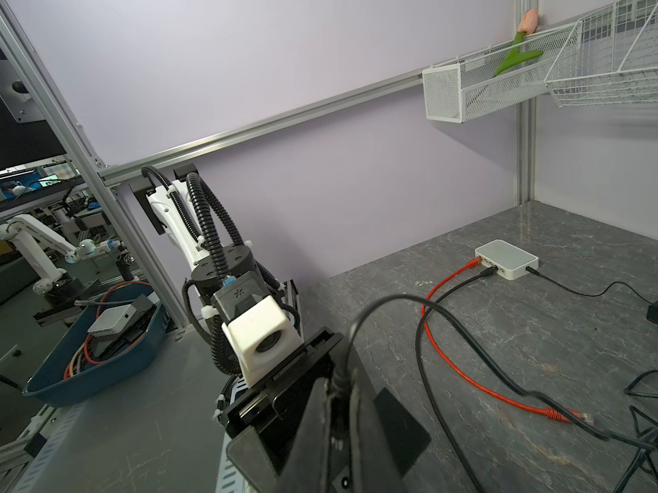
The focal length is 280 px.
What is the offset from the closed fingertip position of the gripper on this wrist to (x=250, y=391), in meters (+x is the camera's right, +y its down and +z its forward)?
(-0.061, 0.056, 0.120)

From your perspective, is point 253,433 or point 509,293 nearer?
point 253,433

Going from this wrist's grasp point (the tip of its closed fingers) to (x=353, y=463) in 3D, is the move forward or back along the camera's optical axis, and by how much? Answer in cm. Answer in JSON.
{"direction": "back", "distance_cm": 3.0}

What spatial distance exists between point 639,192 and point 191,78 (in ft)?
3.070

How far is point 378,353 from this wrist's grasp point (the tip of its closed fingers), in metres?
0.427

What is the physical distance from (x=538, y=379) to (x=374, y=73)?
62.3cm

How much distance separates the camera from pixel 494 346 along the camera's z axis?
0.435 meters

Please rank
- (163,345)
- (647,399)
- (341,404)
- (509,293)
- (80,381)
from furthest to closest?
1. (163,345)
2. (80,381)
3. (509,293)
4. (647,399)
5. (341,404)

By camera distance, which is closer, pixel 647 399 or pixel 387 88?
pixel 647 399

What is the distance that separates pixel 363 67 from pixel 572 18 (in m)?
0.442

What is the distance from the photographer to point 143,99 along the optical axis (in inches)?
22.37

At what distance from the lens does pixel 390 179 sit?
28.55 inches

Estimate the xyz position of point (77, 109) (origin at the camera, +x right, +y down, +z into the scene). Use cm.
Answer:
(-50.1, -25.7, 55.9)

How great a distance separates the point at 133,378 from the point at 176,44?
2.180ft

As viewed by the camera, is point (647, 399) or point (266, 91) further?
point (266, 91)

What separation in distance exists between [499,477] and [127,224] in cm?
77.3

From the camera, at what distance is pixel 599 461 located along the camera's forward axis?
0.952 feet

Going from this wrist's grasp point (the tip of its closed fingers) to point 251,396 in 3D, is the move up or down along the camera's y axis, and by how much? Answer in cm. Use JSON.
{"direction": "down", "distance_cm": 5.9}

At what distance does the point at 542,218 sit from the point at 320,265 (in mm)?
581

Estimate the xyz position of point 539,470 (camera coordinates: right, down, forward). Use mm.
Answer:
(228, 227, 300)

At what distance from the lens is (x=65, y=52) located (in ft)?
1.713

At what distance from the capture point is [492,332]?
45.6cm

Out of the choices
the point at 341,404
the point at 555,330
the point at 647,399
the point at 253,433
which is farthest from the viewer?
the point at 555,330

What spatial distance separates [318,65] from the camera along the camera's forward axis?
23.44 inches

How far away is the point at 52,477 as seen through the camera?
48.6cm

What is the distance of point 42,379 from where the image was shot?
631mm

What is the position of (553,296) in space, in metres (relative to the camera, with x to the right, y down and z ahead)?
(0.396, 0.081, 0.478)
